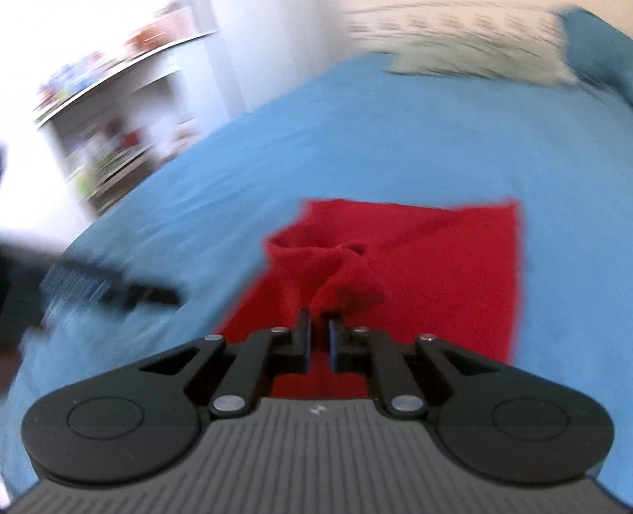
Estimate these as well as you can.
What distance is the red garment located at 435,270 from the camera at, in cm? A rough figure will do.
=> 21cm.
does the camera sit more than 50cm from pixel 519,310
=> No.
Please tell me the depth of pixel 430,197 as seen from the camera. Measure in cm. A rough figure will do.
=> 35cm.
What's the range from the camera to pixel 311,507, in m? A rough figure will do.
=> 0.03m.
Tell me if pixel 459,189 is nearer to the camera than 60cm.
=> Yes.
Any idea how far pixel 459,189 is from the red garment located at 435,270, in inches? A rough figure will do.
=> 8in.
